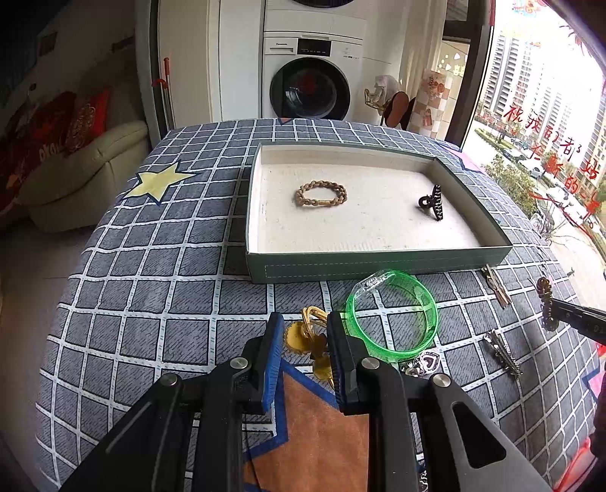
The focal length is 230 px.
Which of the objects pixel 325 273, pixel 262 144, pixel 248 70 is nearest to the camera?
pixel 325 273

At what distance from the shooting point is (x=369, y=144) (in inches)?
16.14

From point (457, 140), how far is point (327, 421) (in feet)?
4.820

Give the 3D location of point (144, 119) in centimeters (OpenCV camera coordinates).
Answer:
(-88.9, -77.0, 89.1)

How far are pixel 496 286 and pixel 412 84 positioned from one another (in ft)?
4.802

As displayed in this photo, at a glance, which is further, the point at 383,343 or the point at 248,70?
the point at 248,70

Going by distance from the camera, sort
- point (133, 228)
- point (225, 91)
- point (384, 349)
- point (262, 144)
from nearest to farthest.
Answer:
point (384, 349)
point (133, 228)
point (262, 144)
point (225, 91)

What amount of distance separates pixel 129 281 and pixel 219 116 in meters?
1.414

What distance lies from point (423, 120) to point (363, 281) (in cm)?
117.9

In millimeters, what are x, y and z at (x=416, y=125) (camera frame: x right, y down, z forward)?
(574, -692, 973)

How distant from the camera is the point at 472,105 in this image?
2.679ft

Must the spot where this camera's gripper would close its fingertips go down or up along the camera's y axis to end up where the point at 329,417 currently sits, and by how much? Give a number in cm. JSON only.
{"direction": "down", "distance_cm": 6.5}

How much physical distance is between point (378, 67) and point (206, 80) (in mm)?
1042

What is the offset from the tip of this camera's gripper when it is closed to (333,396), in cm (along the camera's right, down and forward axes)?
(1.9, 5.5, 0.2)

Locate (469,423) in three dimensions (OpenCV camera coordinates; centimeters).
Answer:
(4.9, 4.9, 4.3)

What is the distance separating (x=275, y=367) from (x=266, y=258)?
8.9cm

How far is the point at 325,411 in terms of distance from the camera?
0.410 feet

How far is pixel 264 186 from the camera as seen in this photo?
0.274 meters

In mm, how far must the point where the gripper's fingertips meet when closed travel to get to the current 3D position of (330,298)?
53

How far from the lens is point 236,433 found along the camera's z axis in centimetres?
4.7

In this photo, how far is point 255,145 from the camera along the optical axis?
1.205ft

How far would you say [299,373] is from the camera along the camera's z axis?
0.464ft

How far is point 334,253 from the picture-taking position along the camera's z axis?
6.47 inches

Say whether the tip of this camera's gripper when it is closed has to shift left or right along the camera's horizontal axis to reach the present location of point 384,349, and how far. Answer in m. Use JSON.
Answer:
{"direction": "right", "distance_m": 0.052}

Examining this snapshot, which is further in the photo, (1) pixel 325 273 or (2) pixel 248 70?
(2) pixel 248 70

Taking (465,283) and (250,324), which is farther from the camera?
(465,283)

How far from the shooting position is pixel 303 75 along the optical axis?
1.020 m
